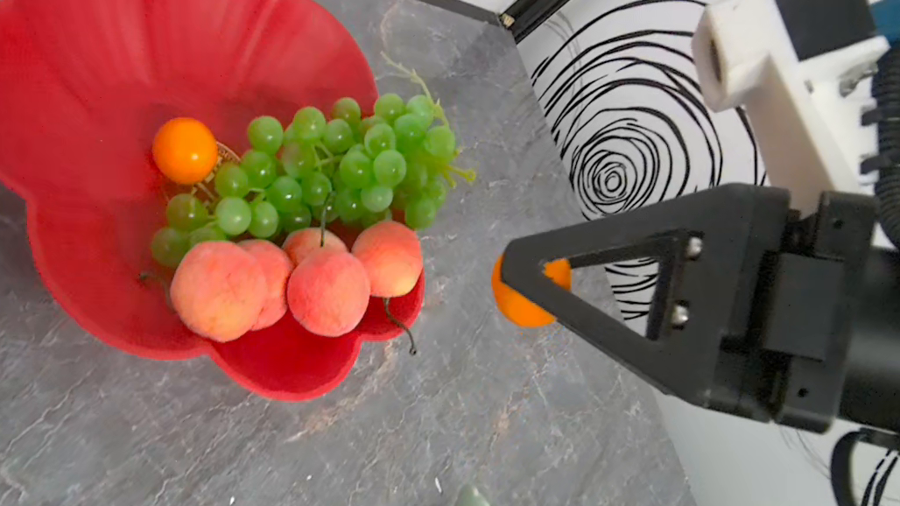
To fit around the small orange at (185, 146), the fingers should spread 0.033 meters.
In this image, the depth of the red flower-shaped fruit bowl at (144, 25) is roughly 0.325 meters.
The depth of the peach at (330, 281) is 0.288 meters.
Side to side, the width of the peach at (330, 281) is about 0.041 meters.
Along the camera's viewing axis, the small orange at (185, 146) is 0.303 meters out.
